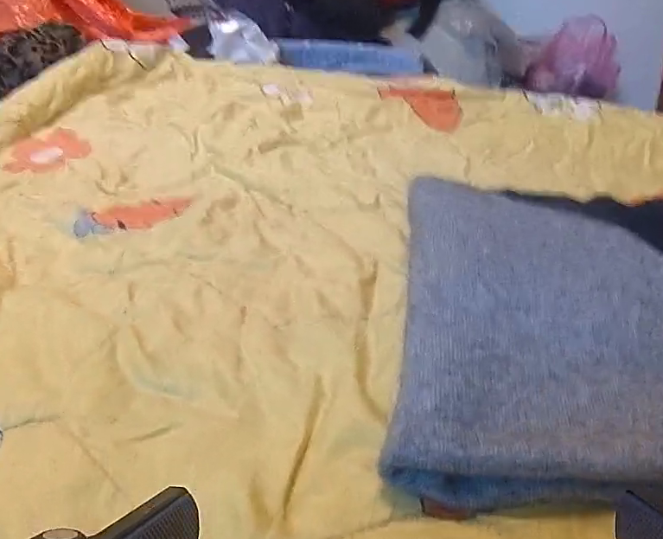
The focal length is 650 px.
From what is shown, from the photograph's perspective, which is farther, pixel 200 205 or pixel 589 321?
pixel 200 205

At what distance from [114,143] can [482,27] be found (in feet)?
5.19

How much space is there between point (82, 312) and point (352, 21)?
60.19 inches

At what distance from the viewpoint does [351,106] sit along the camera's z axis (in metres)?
0.65

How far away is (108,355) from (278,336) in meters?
0.08

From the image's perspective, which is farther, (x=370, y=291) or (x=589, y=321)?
(x=370, y=291)

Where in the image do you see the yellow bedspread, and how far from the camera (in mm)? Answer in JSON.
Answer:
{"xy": [117, 317], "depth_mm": 322}

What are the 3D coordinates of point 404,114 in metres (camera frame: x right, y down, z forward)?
(0.072, -0.158, 0.645)

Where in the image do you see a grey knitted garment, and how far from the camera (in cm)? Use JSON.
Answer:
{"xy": [601, 351], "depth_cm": 26.7}

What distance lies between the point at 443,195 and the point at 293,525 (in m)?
0.22

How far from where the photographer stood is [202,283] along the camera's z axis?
35.6 centimetres

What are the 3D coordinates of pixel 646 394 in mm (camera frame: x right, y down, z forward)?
(133, 52, 250)

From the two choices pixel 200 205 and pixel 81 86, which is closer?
pixel 200 205

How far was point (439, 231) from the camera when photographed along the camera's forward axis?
327mm

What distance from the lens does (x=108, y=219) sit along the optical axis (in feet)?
1.38

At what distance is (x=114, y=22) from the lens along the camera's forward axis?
2.992ft

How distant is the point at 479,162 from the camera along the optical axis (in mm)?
563

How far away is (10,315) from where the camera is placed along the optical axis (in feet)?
1.05

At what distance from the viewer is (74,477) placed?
0.22m
